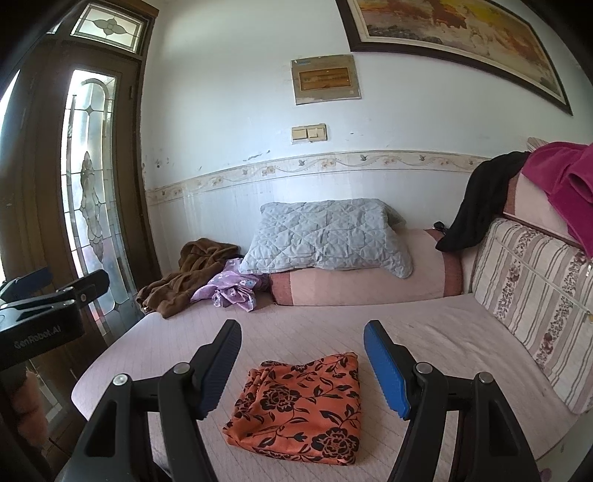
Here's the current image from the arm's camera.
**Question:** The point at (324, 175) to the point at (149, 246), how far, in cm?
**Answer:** 112.1 cm.

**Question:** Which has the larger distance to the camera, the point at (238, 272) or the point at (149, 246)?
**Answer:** The point at (149, 246).

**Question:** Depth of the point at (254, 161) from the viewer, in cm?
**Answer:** 107.0 cm.

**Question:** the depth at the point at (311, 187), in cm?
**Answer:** 106.5 cm.

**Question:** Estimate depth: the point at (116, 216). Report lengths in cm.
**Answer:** 94.5 cm.

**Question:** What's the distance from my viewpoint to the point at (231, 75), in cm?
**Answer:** 91.9 cm.

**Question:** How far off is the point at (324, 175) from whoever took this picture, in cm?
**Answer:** 103.7 cm.

